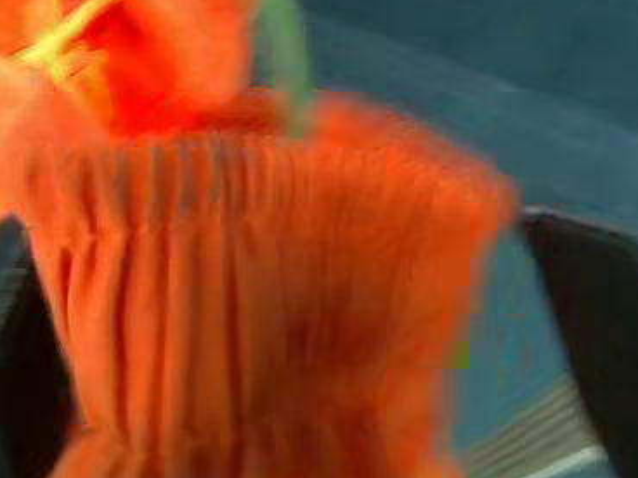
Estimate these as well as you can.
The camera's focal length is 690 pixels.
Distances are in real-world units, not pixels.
<question>Please estimate how far the spot at (28, 281) lies from the spot at (238, 459).</question>
<answer>0.030 m</answer>
<question>Compute the depth of the spot at (28, 281) in camera coordinates.</question>
<answer>0.071 m</answer>
<question>What depth does the camera see the spot at (299, 437) at?</question>
<answer>0.083 m</answer>
<question>How far do you reckon the spot at (299, 437) is from the spot at (361, 463)?</question>
<answer>0.008 m</answer>
<question>Say the depth of the spot at (219, 435).</question>
<answer>0.079 m</answer>
<question>What's the as-the-crow-flies distance from the spot at (264, 203) to the spot at (162, 314)?</question>
<answer>0.016 m</answer>
<question>How far from the camera would you say the spot at (361, 463) is?</question>
<answer>0.084 m</answer>
